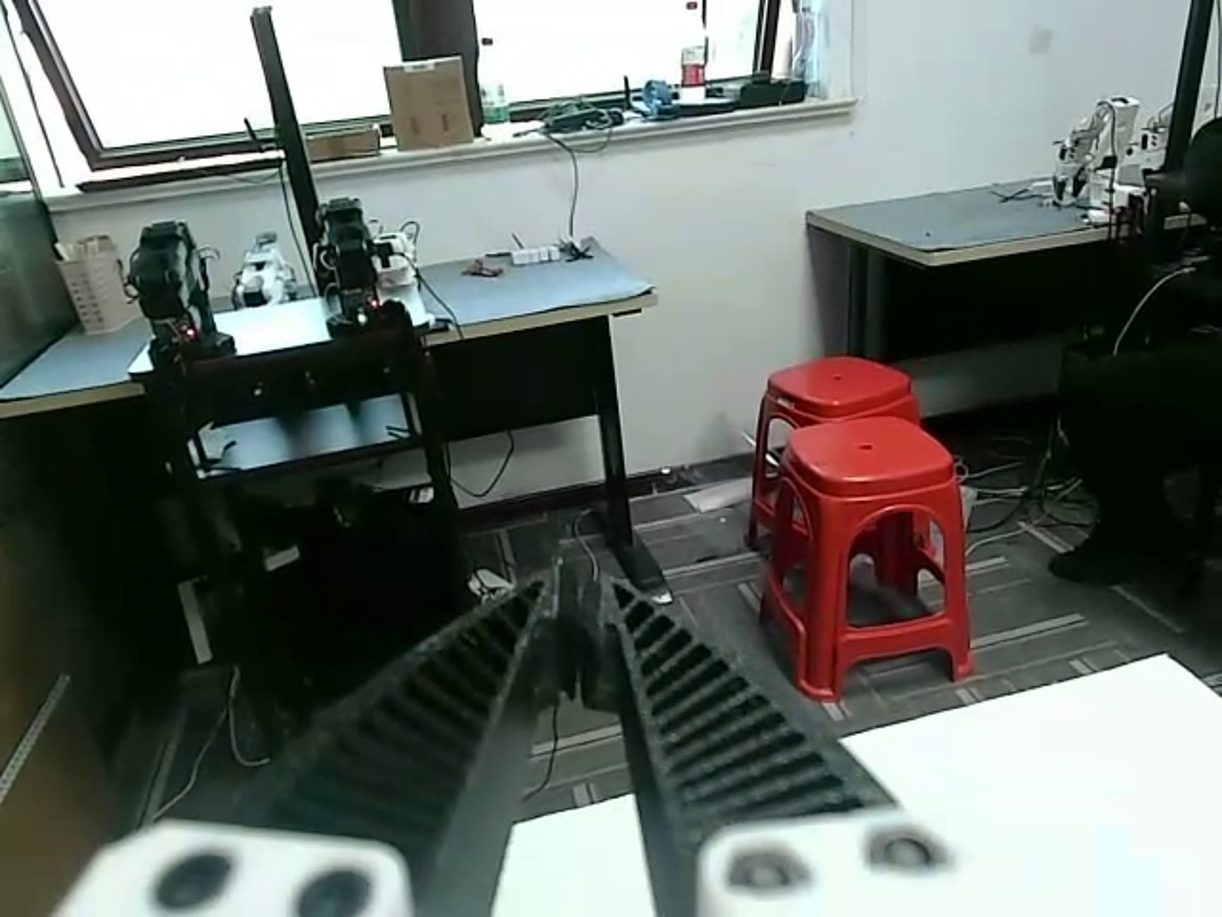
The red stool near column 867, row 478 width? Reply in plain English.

My estimate is 39 centimeters.

